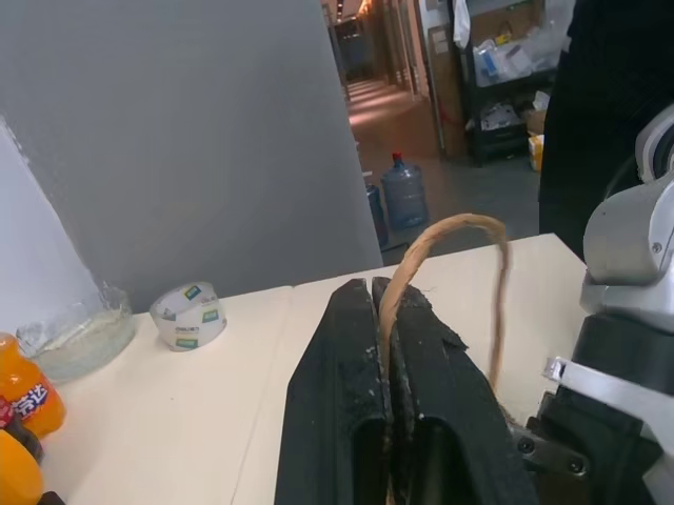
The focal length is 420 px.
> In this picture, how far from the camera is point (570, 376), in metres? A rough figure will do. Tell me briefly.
About 0.19 metres from the camera.
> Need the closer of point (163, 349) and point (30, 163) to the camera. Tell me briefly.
Pretty sure it's point (163, 349).
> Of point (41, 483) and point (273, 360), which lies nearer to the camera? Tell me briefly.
Point (41, 483) is closest.
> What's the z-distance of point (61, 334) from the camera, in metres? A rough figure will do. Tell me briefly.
Roughly 0.58 metres from the viewpoint.
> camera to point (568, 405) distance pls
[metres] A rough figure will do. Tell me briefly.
Point (568, 405) sits about 0.18 metres away.
